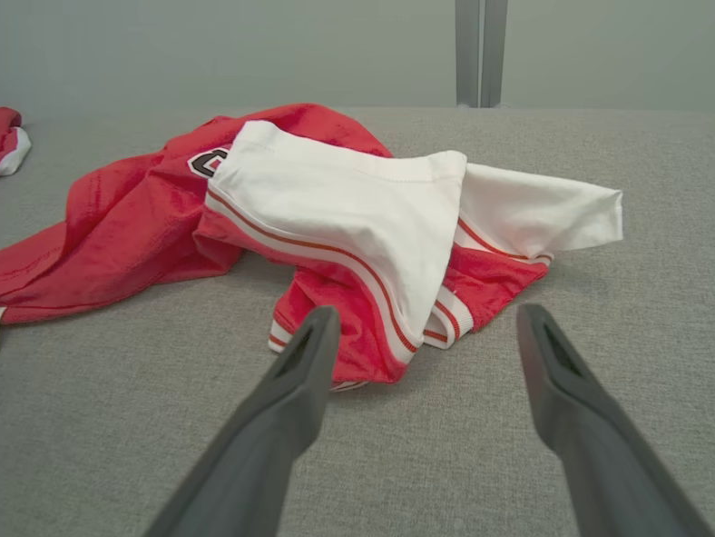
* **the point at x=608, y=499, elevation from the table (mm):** 146
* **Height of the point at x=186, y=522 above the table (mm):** 157
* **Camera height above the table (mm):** 219
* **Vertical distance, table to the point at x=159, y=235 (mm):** 41
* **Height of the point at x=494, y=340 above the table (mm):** 0
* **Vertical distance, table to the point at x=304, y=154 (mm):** 68
